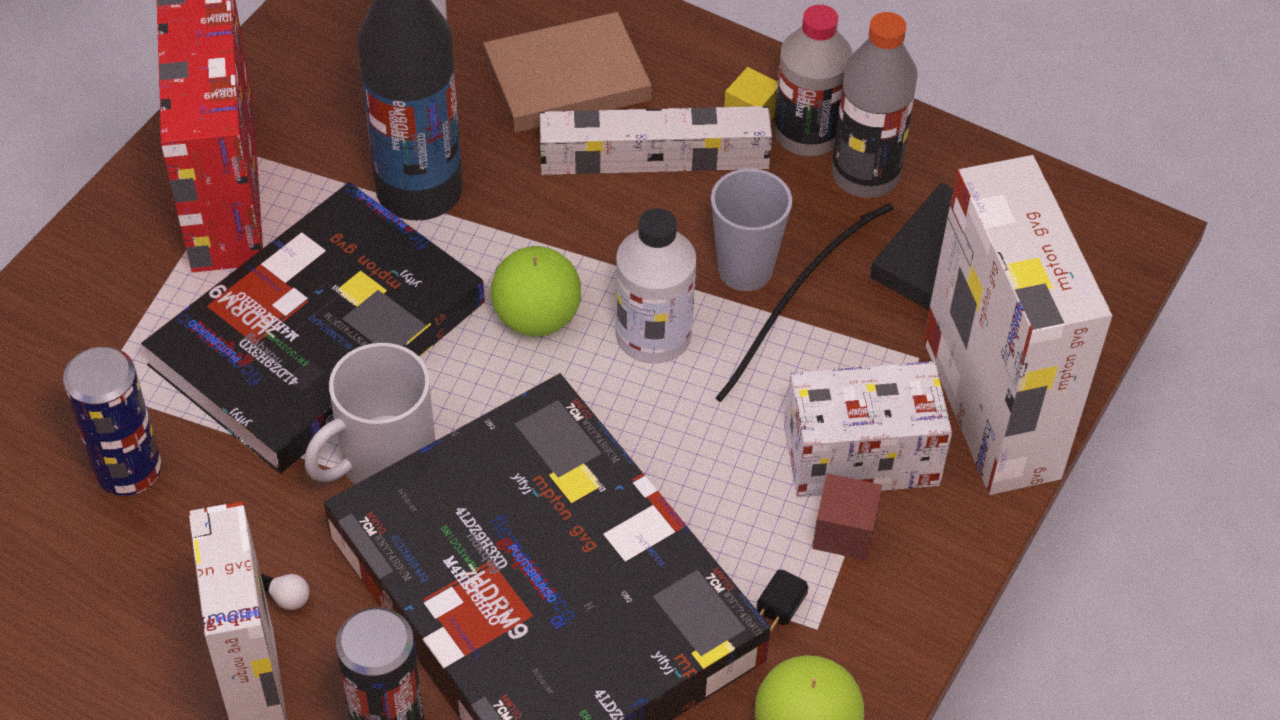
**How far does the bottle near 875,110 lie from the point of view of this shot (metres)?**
1.84 m.

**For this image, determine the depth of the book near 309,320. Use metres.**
1.80 m.

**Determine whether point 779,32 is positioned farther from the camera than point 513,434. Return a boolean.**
True

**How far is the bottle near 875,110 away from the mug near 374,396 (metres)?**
0.48 m.

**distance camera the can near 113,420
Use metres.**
1.65 m.

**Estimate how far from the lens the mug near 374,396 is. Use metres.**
1.76 m.

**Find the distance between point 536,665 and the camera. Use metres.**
1.59 m.

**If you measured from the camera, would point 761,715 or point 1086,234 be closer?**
Point 761,715.

